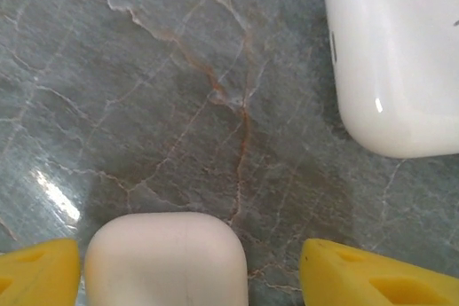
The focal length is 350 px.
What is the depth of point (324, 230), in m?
0.10
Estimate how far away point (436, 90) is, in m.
0.08
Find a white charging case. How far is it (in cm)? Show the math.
Pixel: (165, 273)
Endpoints: (84, 276), (246, 276)
Size in pixels = 246 − 84 = 162 px
Actual size ≈ 4.2 cm
Distance = focal length × actual size / size in pixels = 350 × 4.2 / 162 = 9.1 cm
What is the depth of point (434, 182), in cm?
9.6
